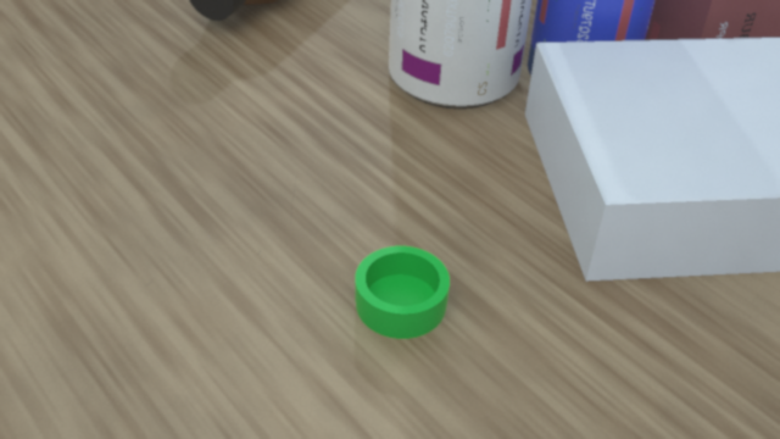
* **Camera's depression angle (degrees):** 42 deg
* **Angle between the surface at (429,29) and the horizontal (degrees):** 90 deg
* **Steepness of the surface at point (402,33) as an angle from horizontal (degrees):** 90 deg
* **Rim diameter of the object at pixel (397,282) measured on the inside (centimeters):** 2.7 centimetres
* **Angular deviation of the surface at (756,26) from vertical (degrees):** 0 deg
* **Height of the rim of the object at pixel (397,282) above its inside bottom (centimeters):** 1.1 centimetres
